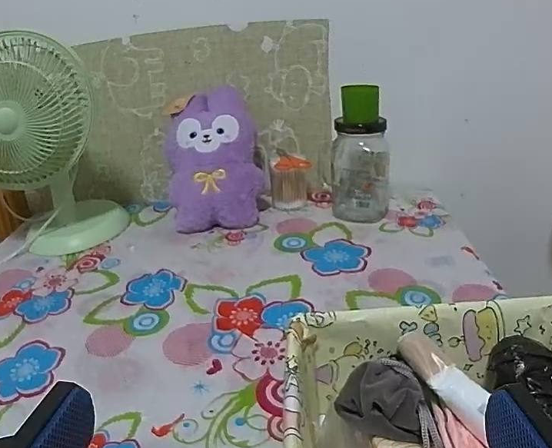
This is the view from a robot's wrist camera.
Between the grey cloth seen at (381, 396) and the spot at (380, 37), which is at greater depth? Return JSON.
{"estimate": "spot at (380, 37)"}
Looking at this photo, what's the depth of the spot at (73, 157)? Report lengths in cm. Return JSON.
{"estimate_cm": 58.9}
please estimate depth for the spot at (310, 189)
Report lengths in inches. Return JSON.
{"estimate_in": 30.5}
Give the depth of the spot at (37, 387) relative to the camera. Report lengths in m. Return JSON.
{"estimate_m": 0.382}
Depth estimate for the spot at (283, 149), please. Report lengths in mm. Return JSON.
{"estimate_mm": 773}
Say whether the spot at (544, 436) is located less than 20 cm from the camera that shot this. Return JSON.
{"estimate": true}
